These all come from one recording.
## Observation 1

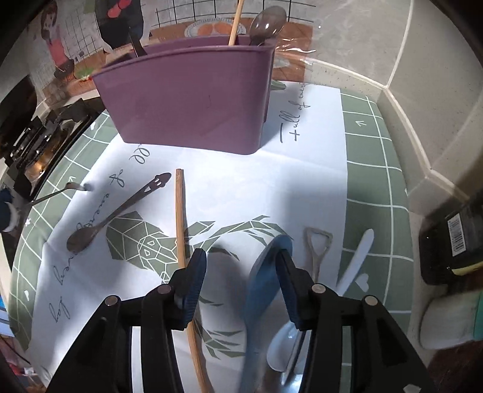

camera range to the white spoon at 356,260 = 12.5 centimeters
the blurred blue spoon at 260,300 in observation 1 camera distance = 11.3 centimeters
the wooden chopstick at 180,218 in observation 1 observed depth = 14.8 centimeters
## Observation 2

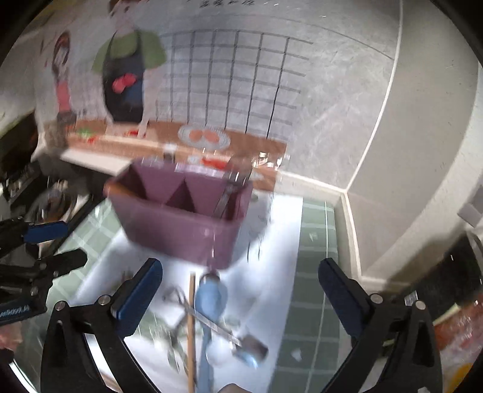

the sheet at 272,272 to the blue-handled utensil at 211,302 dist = 9.9 centimeters
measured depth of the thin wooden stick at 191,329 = 18.7 centimeters
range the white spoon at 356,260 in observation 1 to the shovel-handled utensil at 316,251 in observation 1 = 3.8 centimeters
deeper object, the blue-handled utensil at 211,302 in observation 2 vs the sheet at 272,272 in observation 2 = The sheet
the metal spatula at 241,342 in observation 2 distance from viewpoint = 18.4 centimeters
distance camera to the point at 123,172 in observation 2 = 22.7 centimeters
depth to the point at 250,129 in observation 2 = 31.9 centimeters
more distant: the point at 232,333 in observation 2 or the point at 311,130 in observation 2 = The point at 311,130 in observation 2
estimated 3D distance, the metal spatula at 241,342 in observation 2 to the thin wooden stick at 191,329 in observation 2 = 6.4 centimeters
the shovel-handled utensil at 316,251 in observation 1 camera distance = 13.4 centimeters
